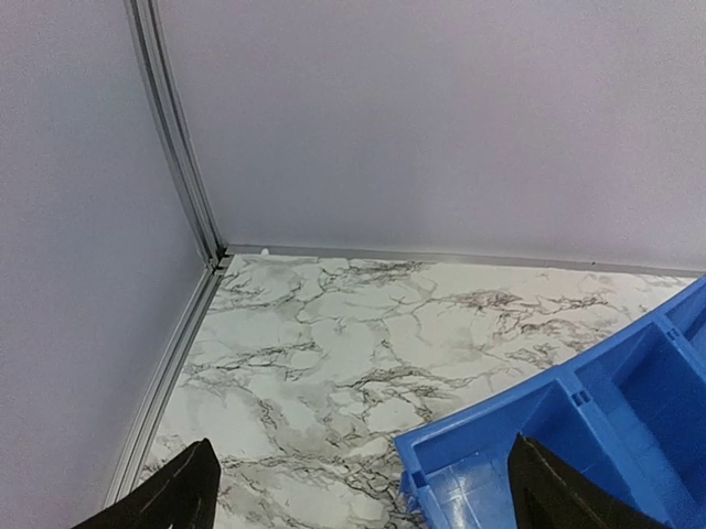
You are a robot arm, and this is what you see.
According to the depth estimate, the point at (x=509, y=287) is 499mm from the camera.
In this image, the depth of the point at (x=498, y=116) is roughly 406mm.
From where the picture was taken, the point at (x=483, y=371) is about 406mm away.
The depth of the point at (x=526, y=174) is 454mm.
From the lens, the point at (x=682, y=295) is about 320mm away.
